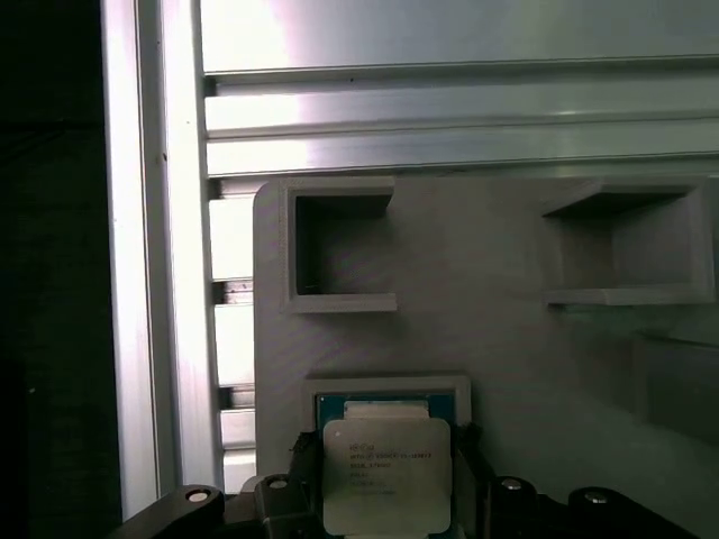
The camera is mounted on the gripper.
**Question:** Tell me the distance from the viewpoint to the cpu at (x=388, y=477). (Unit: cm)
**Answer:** 14.5 cm.

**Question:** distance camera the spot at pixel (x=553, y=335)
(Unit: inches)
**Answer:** 6.5 in.

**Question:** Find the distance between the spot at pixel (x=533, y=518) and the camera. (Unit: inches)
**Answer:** 3.8 in.

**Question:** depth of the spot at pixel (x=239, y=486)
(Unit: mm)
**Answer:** 166 mm.

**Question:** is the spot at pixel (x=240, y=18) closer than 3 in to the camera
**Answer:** No.

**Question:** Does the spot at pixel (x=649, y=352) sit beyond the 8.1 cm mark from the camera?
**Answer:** Yes.

